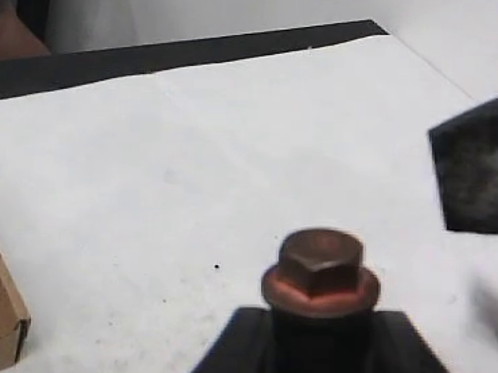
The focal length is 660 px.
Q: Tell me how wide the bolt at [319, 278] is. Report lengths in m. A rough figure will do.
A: Approximately 0.02m.
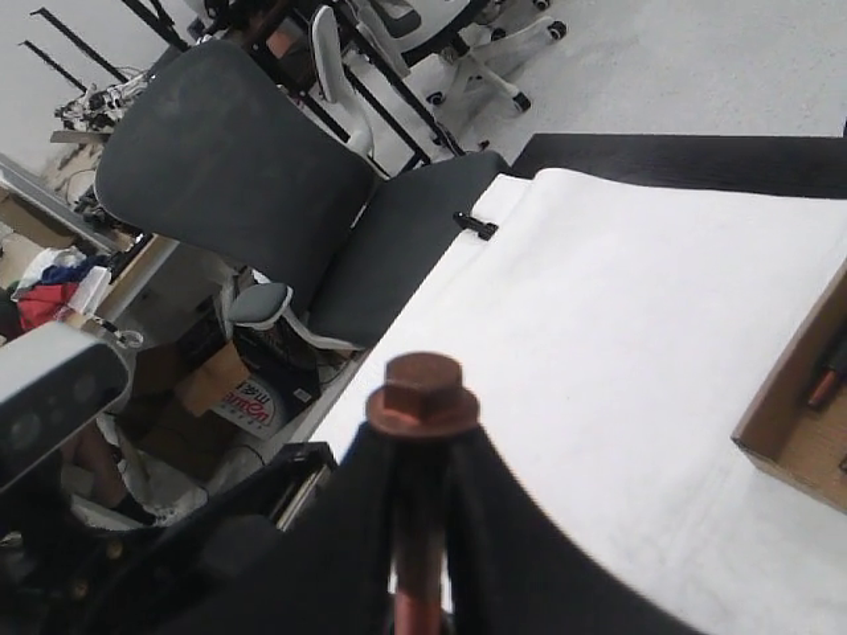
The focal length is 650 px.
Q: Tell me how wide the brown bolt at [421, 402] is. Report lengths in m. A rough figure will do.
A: Approximately 0.02m.
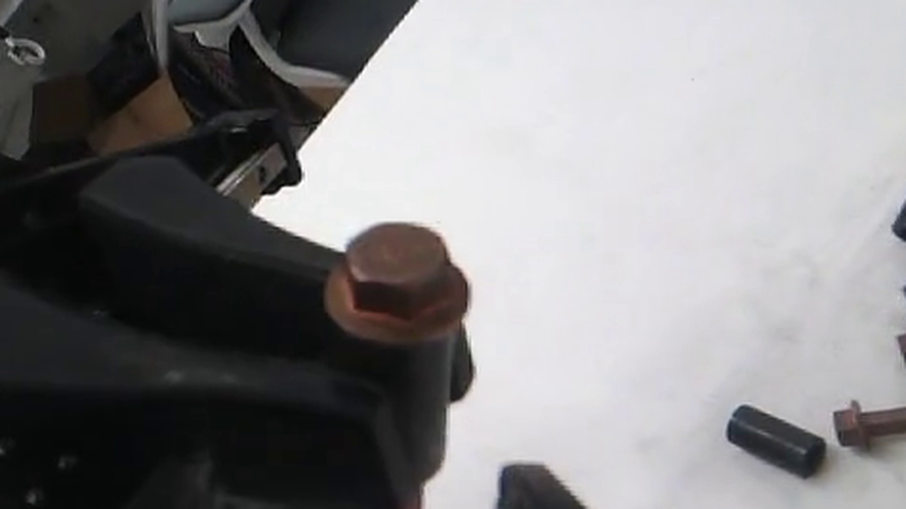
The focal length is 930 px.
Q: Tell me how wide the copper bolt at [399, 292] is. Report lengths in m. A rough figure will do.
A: Approximately 0.02m.
